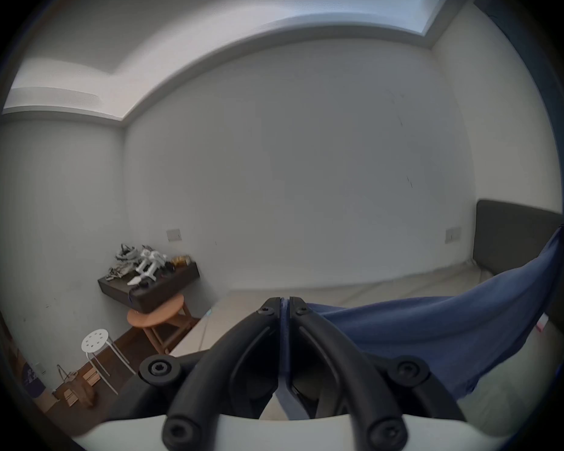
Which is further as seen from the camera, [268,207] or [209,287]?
[209,287]

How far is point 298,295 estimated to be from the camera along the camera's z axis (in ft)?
3.49

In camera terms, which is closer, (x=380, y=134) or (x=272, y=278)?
(x=380, y=134)

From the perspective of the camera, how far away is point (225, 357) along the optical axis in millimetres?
51

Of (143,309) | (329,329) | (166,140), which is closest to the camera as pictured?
(329,329)

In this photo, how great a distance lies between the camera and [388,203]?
0.92 m

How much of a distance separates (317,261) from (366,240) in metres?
0.34

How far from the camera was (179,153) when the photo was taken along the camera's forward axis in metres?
1.15

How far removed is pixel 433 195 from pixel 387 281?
65.7 cm

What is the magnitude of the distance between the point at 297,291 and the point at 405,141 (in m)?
1.22

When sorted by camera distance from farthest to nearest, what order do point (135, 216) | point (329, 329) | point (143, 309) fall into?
point (135, 216) → point (143, 309) → point (329, 329)

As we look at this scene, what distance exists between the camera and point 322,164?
96.2 centimetres

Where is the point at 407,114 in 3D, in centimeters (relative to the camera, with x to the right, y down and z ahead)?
(81.4, -72.5, 76.9)

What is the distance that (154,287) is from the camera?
34.06 inches

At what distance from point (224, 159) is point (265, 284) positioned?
92.6 centimetres

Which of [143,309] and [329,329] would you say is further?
[143,309]

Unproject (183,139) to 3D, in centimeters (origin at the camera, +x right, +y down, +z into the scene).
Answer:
(-79.0, -68.5, 112.3)

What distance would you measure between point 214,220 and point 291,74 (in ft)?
3.86

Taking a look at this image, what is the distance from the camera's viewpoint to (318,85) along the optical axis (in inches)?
33.81

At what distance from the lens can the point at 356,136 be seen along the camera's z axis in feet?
2.90

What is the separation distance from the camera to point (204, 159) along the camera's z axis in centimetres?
111.2

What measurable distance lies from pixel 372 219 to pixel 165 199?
1600 millimetres

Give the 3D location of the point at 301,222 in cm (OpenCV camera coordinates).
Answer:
(11.8, -1.7, 105.5)
